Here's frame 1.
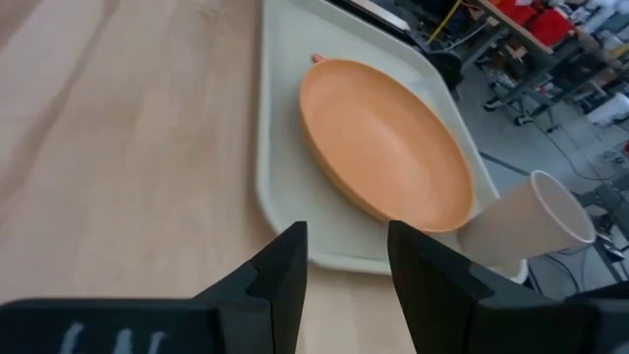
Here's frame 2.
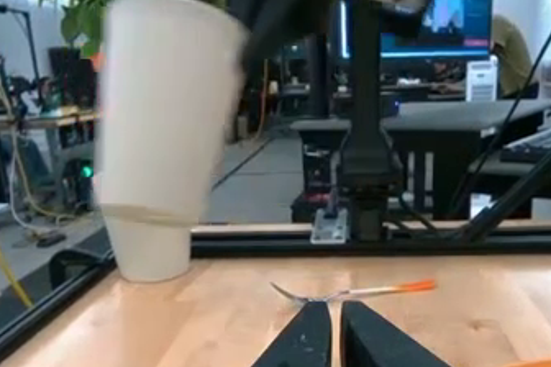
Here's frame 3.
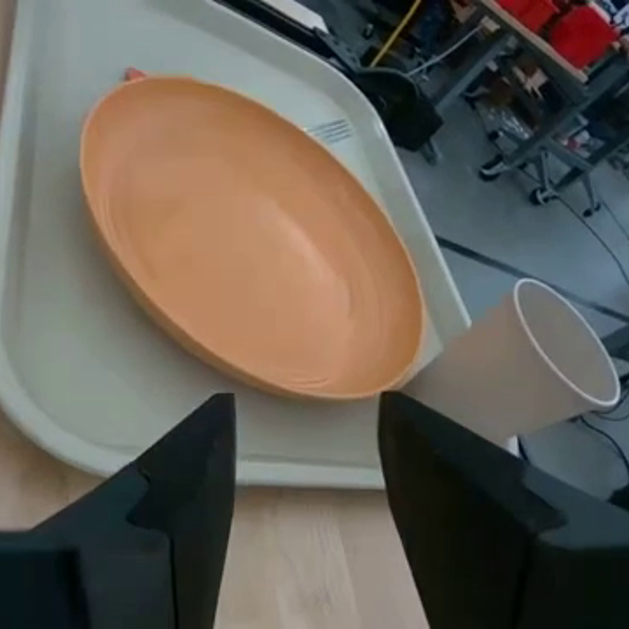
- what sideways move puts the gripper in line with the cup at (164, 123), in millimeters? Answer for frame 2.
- left: 68mm
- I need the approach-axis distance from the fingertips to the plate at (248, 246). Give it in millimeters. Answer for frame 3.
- around 255mm
